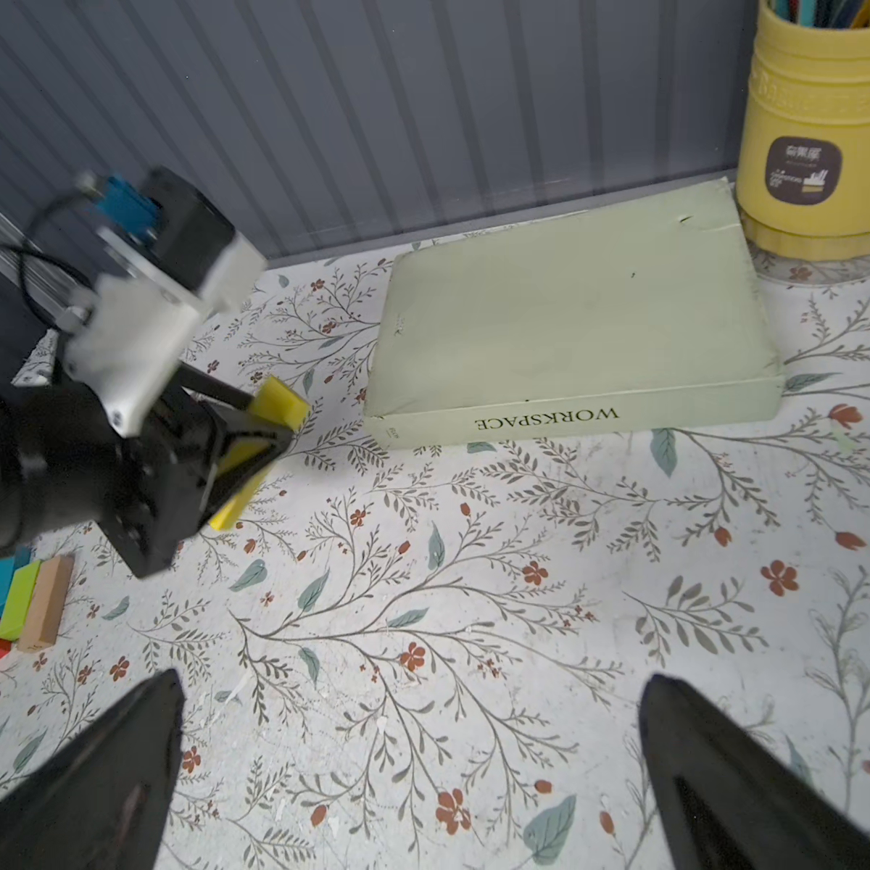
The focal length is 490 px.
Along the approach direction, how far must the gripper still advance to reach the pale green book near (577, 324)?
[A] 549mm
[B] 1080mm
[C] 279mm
[C] 279mm
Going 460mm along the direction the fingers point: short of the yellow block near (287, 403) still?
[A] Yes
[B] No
[B] No
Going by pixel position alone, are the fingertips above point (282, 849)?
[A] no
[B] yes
[B] yes
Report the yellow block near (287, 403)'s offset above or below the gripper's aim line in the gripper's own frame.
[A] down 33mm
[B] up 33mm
[A] down 33mm
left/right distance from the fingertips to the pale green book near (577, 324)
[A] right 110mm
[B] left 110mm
[A] right 110mm
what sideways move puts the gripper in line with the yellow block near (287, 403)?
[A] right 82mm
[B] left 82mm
[B] left 82mm
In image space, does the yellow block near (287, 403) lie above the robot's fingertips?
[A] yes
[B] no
[A] yes
